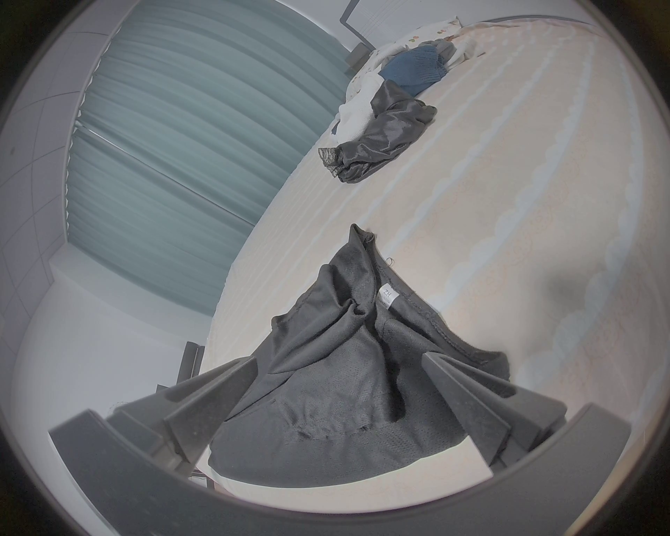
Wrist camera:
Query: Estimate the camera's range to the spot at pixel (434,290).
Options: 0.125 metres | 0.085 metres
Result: 0.125 metres
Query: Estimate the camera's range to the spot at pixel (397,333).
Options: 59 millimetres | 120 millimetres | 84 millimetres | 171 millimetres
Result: 120 millimetres
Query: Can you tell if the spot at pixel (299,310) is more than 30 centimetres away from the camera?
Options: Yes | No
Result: No
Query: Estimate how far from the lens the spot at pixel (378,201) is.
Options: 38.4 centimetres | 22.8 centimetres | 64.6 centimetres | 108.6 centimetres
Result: 22.8 centimetres
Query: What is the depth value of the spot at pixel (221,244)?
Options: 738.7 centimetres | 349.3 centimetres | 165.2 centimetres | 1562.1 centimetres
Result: 165.2 centimetres
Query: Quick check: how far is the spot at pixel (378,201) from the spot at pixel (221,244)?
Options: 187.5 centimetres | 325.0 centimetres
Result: 187.5 centimetres
